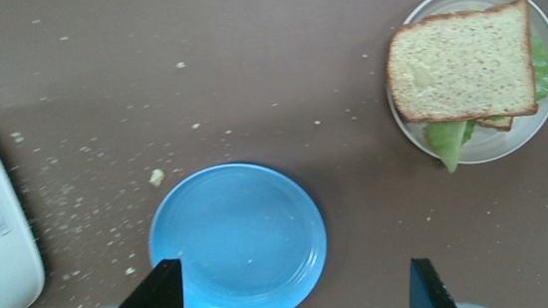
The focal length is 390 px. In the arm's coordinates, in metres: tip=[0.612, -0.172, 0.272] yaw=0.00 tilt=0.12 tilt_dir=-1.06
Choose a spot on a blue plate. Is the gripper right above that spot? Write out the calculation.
Blue plate: pixel (244, 228)
Going straight down, the gripper lands at: (298, 127)
Error right in the image ~ -0.067 m
Error up in the image ~ -0.117 m
Image right, in the arm's axes = (cos(yaw), sin(yaw)) = (cos(0.00), sin(0.00)) = (1.000, 0.000)
Image up, in the arm's axes = (-sin(yaw), cos(yaw)) = (0.000, 1.000)
Move = error right * image right + error up * image up = -0.067 * (1.000, 0.000) + (-0.117) * (0.000, 1.000) = (-0.067, -0.117) m
New position = tip + move = (0.612, -0.172) + (-0.067, -0.117) = (0.545, -0.289) m
Distance to move = sqrt((-0.067)**2 + (-0.117)**2) = 0.135 m
Lined up (within 0.02 m)? 0.135 >= 0.02, so no
